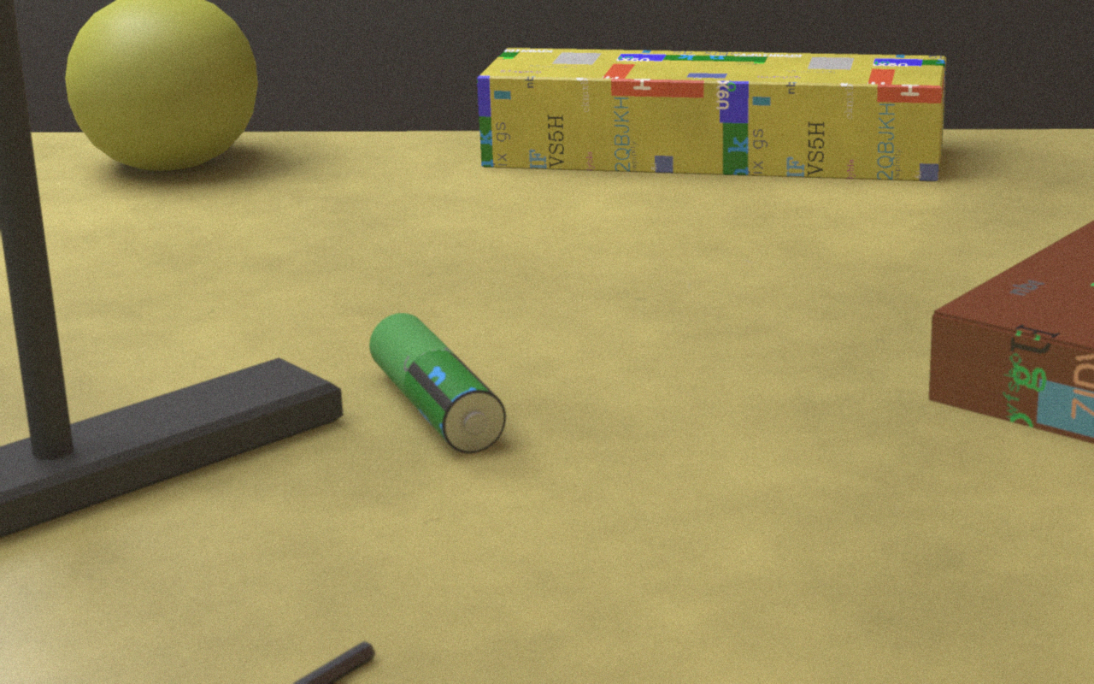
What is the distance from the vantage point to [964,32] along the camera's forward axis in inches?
38.32

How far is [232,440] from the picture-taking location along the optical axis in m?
0.527

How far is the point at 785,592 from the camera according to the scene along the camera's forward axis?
0.451m

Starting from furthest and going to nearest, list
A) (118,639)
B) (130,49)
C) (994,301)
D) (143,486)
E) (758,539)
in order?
(130,49) → (994,301) → (143,486) → (758,539) → (118,639)

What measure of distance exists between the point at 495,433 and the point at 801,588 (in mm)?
109

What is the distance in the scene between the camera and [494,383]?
57.2cm

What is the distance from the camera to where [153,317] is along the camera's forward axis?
633 mm

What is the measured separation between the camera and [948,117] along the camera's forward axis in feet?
3.248

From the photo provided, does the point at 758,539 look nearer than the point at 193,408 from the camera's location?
Yes

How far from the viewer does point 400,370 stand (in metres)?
0.552

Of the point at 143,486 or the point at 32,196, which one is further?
the point at 143,486

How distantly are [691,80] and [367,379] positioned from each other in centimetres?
22.7

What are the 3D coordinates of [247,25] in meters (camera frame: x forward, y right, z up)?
(1.012, -0.154, 0.163)

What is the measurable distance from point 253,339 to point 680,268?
146 millimetres

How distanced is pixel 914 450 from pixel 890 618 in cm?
9.0

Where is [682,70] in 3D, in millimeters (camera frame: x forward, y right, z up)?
(760, 52, 105)

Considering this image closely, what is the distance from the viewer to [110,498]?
508mm

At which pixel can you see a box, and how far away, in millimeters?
(714, 113), 748 millimeters
